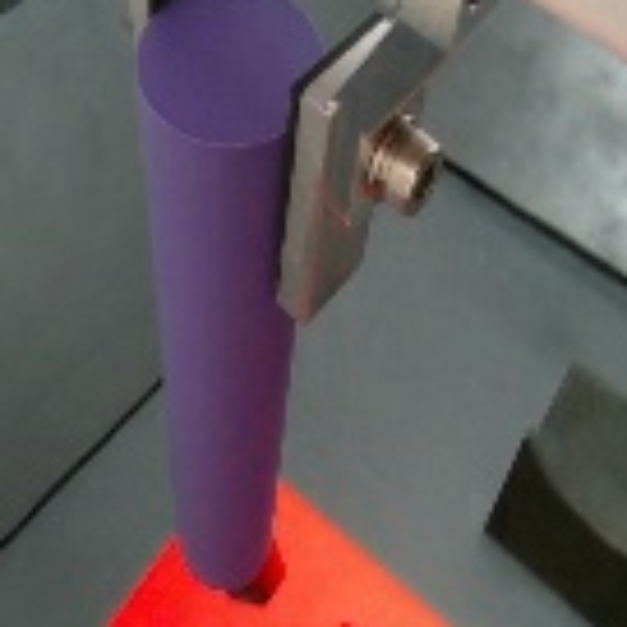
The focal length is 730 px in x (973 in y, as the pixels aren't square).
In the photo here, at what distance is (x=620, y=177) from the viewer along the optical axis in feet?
2.017

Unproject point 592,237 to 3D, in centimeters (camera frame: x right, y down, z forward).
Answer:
(21.9, -4.5, 61.8)

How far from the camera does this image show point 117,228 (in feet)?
1.557

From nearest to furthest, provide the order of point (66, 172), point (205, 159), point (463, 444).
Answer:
point (205, 159), point (66, 172), point (463, 444)

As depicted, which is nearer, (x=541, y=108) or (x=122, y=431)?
(x=122, y=431)

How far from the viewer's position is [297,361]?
1.735ft

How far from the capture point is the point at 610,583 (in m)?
0.430

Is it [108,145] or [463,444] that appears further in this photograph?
[463,444]

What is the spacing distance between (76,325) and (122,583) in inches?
5.01

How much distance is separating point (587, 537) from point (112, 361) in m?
0.296

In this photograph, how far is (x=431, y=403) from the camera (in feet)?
1.722

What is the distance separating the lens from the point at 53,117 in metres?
0.448

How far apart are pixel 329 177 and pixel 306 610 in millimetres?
286

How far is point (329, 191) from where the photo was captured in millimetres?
122

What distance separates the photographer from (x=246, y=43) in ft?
0.443

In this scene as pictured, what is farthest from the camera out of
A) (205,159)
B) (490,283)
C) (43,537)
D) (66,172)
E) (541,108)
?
(541,108)

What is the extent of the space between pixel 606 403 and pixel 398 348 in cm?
13.7

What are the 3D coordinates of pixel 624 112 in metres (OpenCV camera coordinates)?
(0.242, -0.118, 0.618)

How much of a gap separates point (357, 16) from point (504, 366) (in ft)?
0.838

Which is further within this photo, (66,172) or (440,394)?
(440,394)

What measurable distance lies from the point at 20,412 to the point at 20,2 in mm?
216

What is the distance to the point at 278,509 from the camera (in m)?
0.403

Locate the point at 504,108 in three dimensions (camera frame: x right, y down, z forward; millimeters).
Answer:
(159, -130, 648)
